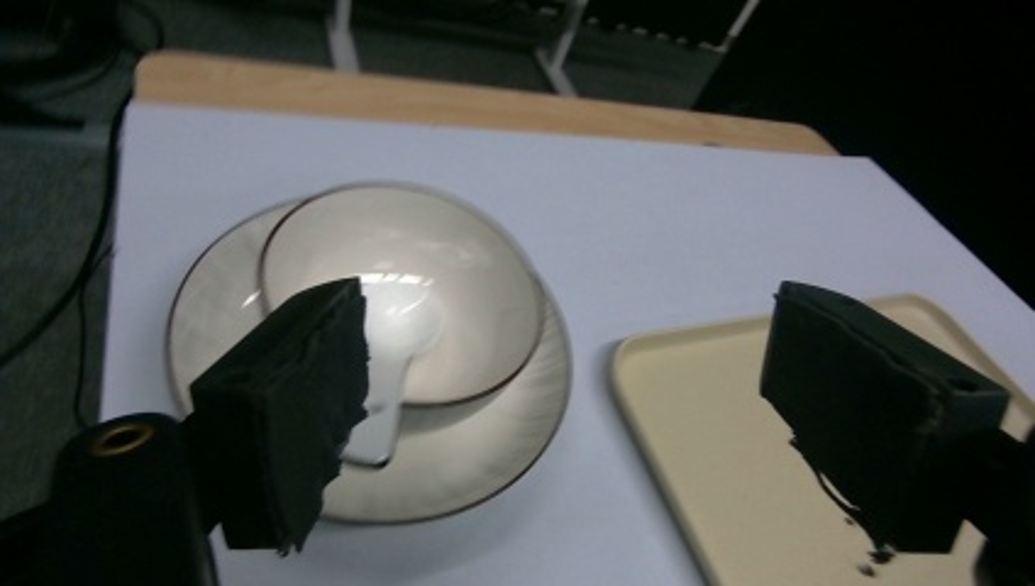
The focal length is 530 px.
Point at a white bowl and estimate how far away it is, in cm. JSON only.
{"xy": [394, 235], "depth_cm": 25.2}
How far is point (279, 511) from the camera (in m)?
0.067
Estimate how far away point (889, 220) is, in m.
0.587
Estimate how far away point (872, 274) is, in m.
0.497
